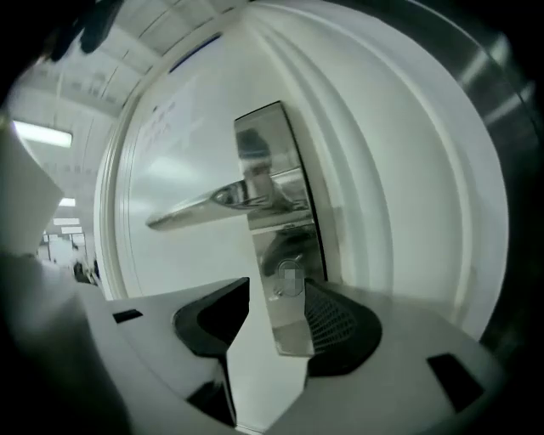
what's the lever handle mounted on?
a metal plate on the white door
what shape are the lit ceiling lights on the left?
They're rectangular panels.
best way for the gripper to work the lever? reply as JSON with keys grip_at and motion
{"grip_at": "near the free end of the lever", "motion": "press down gently, ease off if it resists"}
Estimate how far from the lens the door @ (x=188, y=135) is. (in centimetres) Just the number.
18.5
